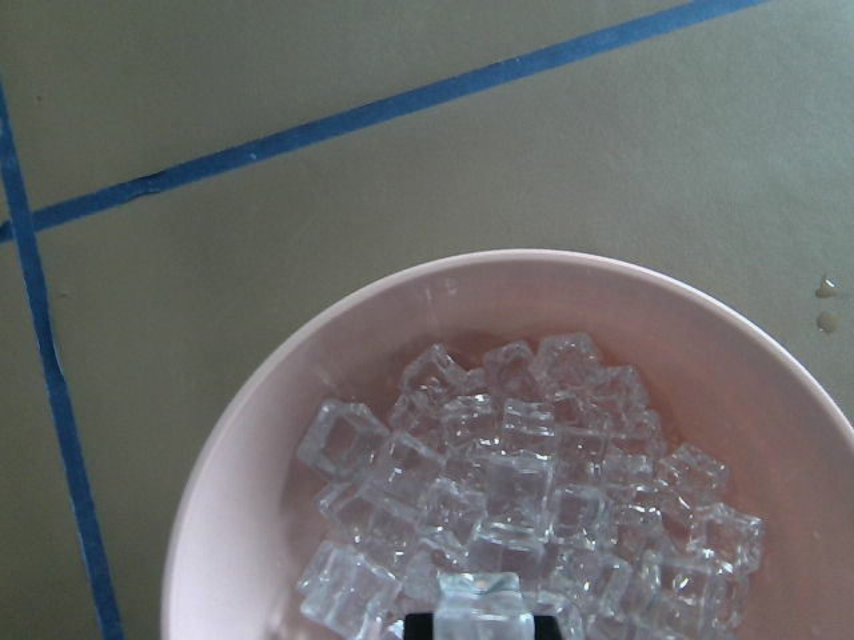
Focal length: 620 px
Is the ice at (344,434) under 2 inches across? -> yep
Must the bowl at (737,396) go left or right to be in the horizontal centre of the picture? -> left
In this wrist-camera shot, is the bowl at (737,396) to the right or the left of the ice? -> right
